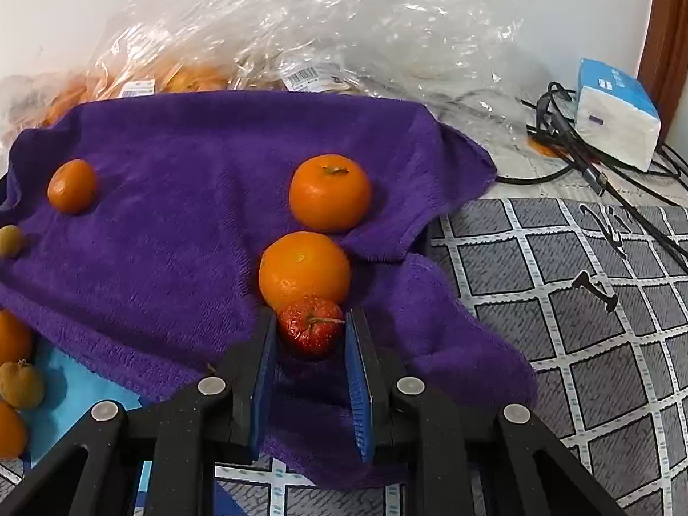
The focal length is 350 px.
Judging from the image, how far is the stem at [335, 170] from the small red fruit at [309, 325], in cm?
8.6 centimetres.
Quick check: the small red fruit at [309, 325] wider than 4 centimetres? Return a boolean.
False
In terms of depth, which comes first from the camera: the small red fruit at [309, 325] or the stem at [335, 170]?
The small red fruit.
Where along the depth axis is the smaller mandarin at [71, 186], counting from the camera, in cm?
20.1 centimetres.
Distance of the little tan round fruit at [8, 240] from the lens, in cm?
17.8 centimetres.
